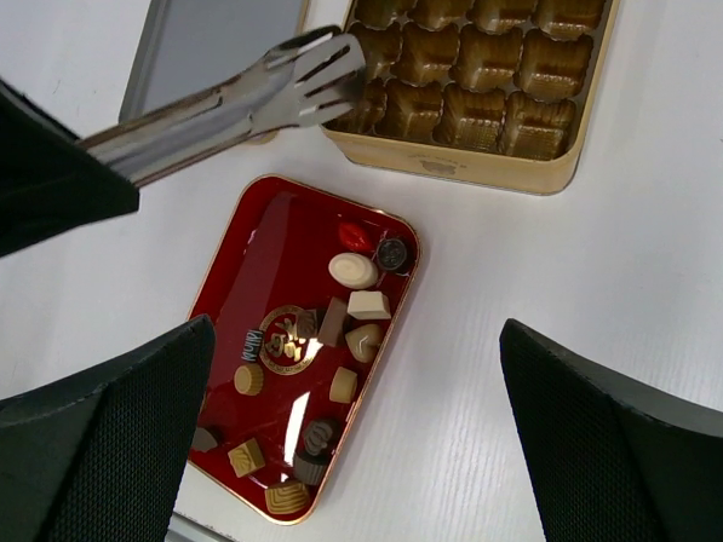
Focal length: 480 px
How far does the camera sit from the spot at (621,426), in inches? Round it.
Roughly 3 inches
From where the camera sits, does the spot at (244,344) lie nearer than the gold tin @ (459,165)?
No
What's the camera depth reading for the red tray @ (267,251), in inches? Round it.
Roughly 16 inches
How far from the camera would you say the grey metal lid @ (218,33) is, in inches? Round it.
Roughly 18 inches
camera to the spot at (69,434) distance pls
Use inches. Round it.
Roughly 3 inches
